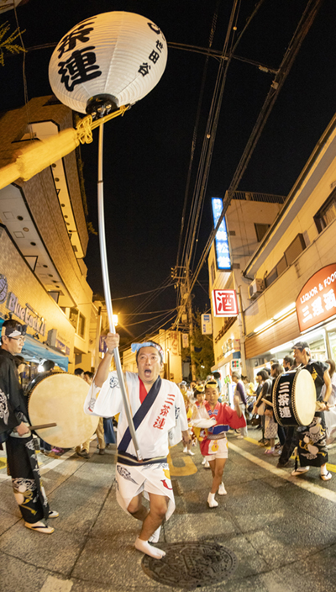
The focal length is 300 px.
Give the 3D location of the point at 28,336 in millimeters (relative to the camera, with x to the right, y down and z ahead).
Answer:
(-4651, 1355, 10094)

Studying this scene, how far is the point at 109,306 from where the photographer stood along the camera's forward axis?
94.2 inches

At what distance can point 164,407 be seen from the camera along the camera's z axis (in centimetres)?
310

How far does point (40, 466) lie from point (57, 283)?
12.3 m

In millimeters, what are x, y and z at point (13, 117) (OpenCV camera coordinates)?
(-6517, -7507, 12766)

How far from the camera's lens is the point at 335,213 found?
9.48 meters

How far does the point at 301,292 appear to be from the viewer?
9.70 metres

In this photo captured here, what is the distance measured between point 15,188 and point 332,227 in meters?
9.42

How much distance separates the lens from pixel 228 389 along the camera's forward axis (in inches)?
878

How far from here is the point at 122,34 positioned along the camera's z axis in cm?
343

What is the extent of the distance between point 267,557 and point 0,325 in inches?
312

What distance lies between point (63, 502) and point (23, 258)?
29.0ft

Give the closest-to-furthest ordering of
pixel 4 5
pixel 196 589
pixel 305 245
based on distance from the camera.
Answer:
pixel 196 589 → pixel 4 5 → pixel 305 245

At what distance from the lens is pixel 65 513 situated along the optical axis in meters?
3.65

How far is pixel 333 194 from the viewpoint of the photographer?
945cm

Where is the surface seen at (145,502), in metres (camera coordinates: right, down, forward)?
(-0.31, 2.90, 4.27)

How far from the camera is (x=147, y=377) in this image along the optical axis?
10.3ft

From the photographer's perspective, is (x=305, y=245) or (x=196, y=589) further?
(x=305, y=245)

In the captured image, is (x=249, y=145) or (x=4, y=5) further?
(x=249, y=145)

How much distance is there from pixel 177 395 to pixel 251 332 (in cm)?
1435

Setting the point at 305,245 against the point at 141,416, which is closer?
the point at 141,416

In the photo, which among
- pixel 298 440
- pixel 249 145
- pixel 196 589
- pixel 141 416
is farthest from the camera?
pixel 249 145

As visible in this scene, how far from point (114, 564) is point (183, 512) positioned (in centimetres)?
148
